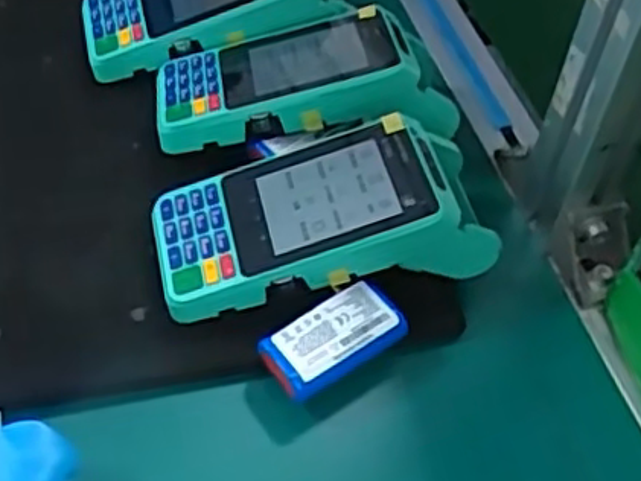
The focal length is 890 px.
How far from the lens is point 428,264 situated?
1.472 ft

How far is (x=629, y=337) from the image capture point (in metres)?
0.447

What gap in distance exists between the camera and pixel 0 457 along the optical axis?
34.4 centimetres

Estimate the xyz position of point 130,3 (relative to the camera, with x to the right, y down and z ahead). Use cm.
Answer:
(-12.0, -14.9, 54.9)

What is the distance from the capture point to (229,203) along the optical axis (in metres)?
0.463

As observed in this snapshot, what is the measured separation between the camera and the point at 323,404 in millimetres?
435

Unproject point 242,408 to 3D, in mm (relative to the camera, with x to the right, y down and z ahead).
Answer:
(-38, 82, 432)

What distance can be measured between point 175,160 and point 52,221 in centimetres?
7.5

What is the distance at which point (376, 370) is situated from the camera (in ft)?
1.480

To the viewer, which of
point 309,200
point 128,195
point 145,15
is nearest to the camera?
point 309,200

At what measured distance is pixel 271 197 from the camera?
0.452 metres

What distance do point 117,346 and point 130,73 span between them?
18.2 cm

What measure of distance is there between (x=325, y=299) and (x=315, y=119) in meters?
0.108

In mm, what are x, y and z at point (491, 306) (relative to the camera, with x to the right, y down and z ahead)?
(92, 36, 481)

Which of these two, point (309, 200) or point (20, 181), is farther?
point (20, 181)

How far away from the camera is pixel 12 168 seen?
49.6 cm

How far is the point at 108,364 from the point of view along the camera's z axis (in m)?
0.433

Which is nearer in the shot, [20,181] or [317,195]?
[317,195]

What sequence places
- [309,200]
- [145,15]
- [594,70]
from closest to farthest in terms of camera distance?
[594,70] → [309,200] → [145,15]

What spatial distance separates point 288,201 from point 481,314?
0.399 feet

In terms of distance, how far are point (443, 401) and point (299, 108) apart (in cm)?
17.2

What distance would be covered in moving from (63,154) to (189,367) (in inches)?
6.07

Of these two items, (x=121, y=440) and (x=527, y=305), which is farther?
(x=527, y=305)
